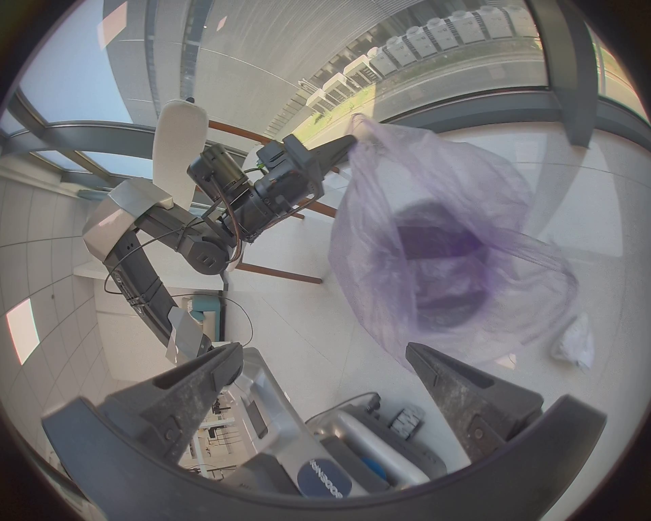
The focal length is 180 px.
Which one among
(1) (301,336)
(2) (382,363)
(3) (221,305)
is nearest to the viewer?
(2) (382,363)

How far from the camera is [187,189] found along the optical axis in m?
0.577

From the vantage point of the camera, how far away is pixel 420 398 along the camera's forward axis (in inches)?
15.63

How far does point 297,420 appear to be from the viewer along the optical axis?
0.843 feet

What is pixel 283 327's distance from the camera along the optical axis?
107.6 centimetres

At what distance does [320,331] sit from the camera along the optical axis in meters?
0.784

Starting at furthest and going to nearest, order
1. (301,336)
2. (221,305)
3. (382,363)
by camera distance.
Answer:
(221,305) > (301,336) > (382,363)

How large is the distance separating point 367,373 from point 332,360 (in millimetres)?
188

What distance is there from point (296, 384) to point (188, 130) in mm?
1267

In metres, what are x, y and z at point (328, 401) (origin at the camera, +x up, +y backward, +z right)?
(-0.650, -0.686, 0.014)

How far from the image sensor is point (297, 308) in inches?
37.72

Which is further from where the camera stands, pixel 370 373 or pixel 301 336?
pixel 301 336

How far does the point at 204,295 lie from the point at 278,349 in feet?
8.363

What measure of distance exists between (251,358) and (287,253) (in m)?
0.771

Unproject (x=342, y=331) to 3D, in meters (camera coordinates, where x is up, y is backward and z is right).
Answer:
(-0.283, -0.677, 0.072)

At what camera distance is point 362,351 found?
1.939 feet

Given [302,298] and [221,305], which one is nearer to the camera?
[302,298]

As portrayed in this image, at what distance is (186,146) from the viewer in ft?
1.483

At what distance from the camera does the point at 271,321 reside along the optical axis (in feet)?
4.093

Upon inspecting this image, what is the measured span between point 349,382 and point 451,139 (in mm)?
920

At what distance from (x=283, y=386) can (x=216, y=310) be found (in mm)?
2411

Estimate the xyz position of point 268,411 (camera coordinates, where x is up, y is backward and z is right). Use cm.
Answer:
(-30.6, -28.1, -11.5)

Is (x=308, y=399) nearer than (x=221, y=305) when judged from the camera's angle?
Yes
